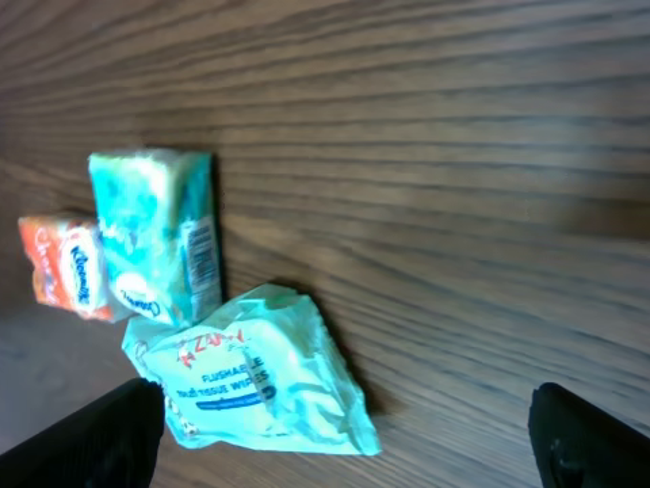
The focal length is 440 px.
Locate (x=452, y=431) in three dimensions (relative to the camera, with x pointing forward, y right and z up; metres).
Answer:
(0.163, 0.049, -0.071)

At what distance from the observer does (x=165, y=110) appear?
0.202m

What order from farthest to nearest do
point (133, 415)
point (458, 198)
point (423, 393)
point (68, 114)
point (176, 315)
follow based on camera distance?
point (68, 114) > point (176, 315) > point (423, 393) > point (458, 198) > point (133, 415)

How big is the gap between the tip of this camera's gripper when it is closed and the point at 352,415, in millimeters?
82

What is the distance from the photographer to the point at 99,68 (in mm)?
220

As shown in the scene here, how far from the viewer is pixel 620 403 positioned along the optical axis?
12.8cm

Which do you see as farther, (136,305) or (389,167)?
(136,305)

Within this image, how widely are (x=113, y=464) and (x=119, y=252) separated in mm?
133

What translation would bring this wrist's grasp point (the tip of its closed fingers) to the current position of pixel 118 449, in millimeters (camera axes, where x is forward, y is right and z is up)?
(-14, -42, -2)

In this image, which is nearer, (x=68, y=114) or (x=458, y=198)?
(x=458, y=198)

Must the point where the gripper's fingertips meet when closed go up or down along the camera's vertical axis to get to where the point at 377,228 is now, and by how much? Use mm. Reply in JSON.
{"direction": "up", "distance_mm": 40}

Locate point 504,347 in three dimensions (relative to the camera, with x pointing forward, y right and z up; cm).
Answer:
(14.4, 6.0, -3.5)

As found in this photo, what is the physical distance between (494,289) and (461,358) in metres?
0.030

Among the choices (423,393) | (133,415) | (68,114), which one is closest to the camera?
(133,415)

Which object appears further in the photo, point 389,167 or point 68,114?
point 68,114

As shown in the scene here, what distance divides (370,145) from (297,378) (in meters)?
0.092

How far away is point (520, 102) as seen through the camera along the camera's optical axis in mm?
122

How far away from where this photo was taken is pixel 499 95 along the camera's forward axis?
0.410ft

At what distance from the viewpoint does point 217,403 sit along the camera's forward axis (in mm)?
191

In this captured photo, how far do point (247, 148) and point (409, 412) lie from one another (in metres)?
0.125

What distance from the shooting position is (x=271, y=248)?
18.9cm

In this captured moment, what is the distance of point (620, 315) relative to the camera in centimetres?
12.2

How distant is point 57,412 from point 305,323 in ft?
0.987

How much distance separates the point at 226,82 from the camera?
0.179 m

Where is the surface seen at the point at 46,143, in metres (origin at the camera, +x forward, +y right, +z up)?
(0.265, -0.163, 0.059)

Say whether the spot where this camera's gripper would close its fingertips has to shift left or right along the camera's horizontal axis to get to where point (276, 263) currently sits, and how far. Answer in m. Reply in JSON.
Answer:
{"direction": "left", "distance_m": 0.025}

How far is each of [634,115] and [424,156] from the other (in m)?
0.058
